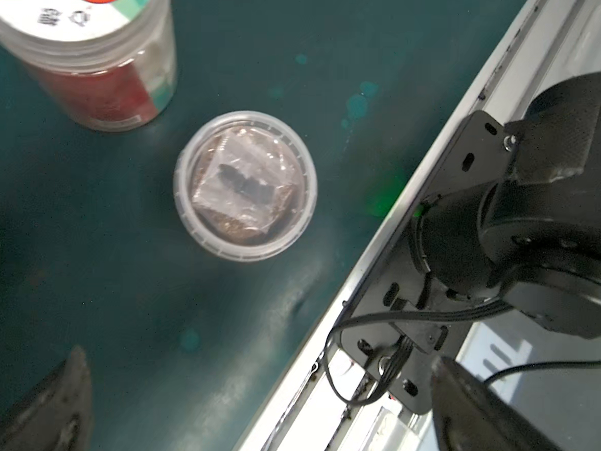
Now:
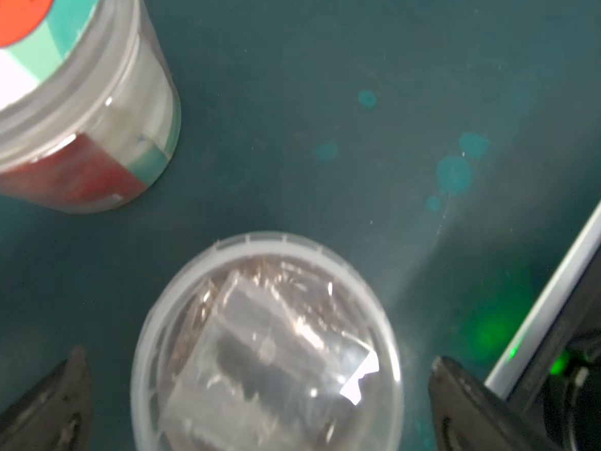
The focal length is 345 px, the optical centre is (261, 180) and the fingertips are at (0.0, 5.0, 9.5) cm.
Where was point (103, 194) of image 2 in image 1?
[131, 112]
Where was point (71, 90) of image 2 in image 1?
[141, 28]
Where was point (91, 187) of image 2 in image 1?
[127, 104]
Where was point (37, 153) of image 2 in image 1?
[119, 62]
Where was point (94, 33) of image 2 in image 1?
out of view
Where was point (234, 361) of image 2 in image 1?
[229, 176]
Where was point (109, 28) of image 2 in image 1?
out of view
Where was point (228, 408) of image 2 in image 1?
[228, 197]
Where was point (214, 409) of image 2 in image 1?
[220, 198]
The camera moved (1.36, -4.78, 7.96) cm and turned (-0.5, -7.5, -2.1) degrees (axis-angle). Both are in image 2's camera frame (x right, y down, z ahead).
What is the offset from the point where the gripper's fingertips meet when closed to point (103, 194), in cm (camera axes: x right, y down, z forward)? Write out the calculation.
Match in image 1: (131, 112)
Lens distortion: small, but non-square pixels can throw off triangulation
Estimated depth ≈ 13.5 cm
Right of the camera = (x - centre x) × depth / focal length = (103 - 261) × 13.5 / 345 = -6.2 cm
Down from the camera = (y - centre y) × depth / focal length = (194 - 180) × 13.5 / 345 = 0.5 cm
From the fingertips = (right, down, depth) - fingertips = (-6.2, 0.5, 13.5) - (0.0, 5.0, 9.5) = (-6.2, -4.5, 4.0) cm
Between the fingers? no
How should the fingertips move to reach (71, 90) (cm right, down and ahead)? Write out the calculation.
Match in image 1: (141, 28)
Lens distortion: small
With the camera's turn undone = (141, 28) rotated by (0.5, 7.5, 2.1) degrees = (195, 26)
Shift in x = 195 - 71 = 124 px
Pixels from centre = 195 - 261 = -66 px
Depth = (focal length × move right - pixels from centre × move ahead) / shift = (345 × 1.36 - (-66) × 7.96) / 124 = (469.2 - (-525.36)) / 124 = 994.56 / 124 = 8.0 cm
Right of the camera = (x - centre x) × depth / focal length = (71 - 261) × 8.0 / 345 = -4.4 cm
Down from the camera = (y - centre y) × depth / focal length = (90 - 180) × 8.0 / 345 = -2.1 cm
From the fingertips = (right, down, depth) - fingertips = (-4.4, -2.1, 8.0) - (0.0, 5.0, 9.5) = (-4.4, -7.1, -1.5) cm
Between the fingers? no
